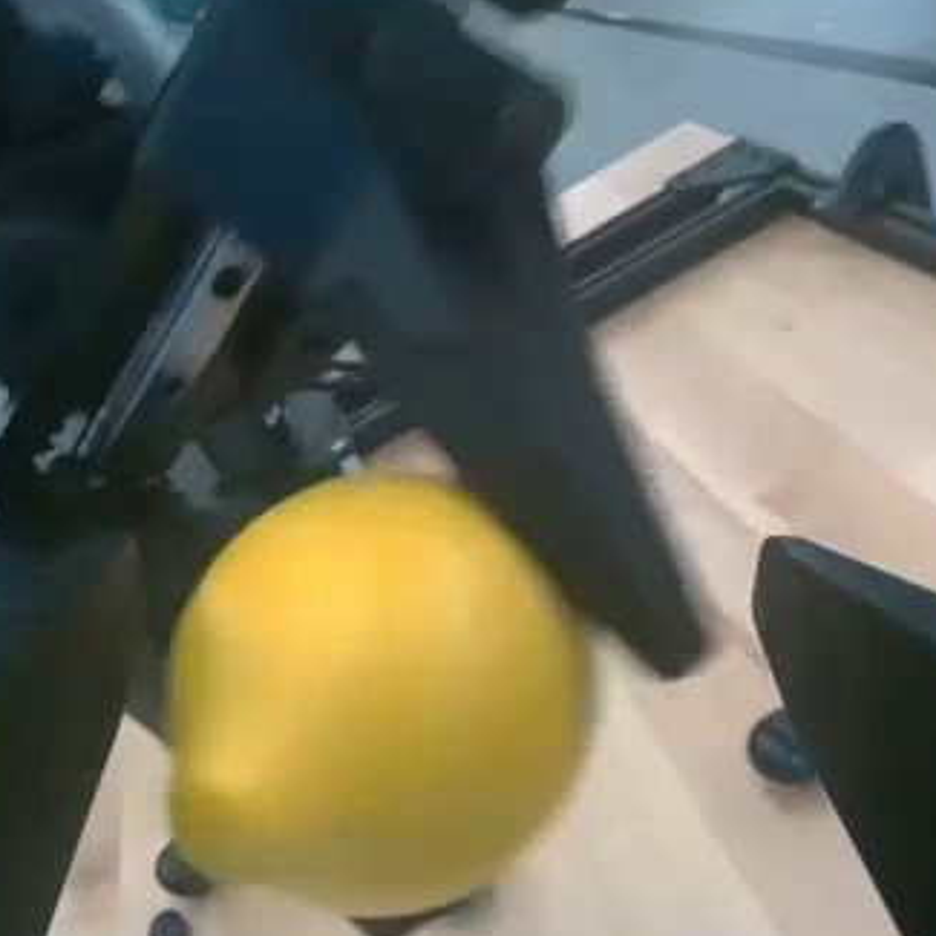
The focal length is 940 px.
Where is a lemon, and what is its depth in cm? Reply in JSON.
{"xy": [378, 678], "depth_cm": 8.2}
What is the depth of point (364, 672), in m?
0.082
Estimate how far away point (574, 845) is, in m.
0.332
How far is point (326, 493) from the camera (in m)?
0.093
